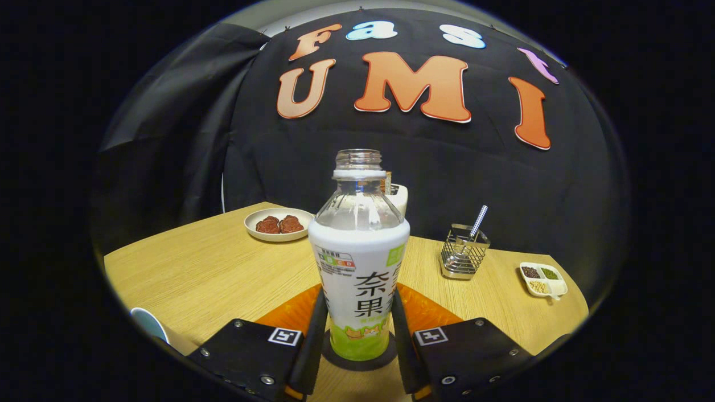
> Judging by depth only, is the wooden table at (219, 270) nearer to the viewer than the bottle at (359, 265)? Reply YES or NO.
NO.
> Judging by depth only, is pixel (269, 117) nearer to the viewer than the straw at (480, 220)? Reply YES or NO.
NO.
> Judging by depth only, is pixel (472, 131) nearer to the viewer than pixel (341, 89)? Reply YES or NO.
YES.
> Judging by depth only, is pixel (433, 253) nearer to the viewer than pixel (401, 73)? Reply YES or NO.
YES.
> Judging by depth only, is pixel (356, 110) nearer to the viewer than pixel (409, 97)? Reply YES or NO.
NO.
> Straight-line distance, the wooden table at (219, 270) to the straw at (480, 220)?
490 mm.
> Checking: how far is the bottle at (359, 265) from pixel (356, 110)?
525 mm.
